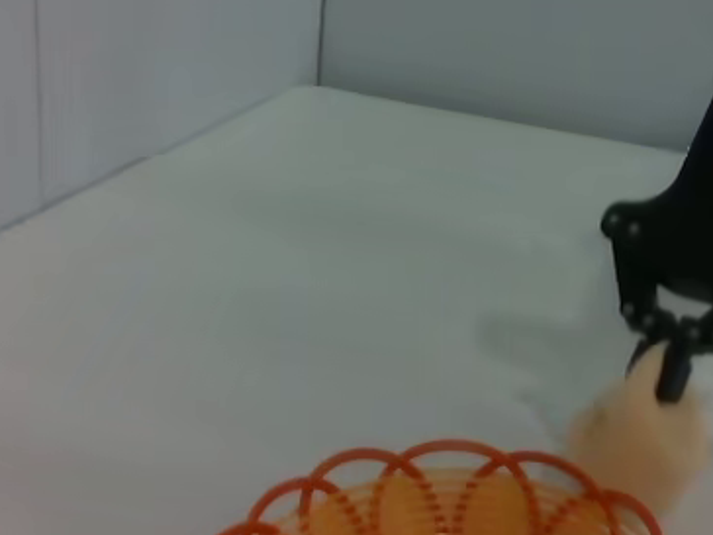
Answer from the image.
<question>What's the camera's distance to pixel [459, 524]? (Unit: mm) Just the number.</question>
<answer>413</answer>
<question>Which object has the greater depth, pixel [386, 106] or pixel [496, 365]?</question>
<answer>pixel [386, 106]</answer>
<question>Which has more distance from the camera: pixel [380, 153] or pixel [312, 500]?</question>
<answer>pixel [380, 153]</answer>
